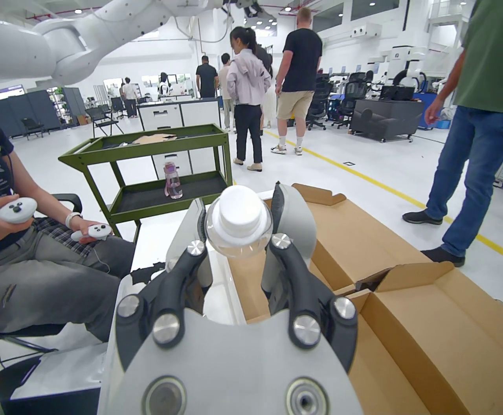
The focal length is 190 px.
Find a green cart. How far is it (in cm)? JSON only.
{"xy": [138, 201], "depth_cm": 112.7}
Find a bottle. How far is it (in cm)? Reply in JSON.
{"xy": [173, 190], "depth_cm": 112.1}
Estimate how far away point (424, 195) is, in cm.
164.0
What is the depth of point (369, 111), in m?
3.047
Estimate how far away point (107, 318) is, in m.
0.545
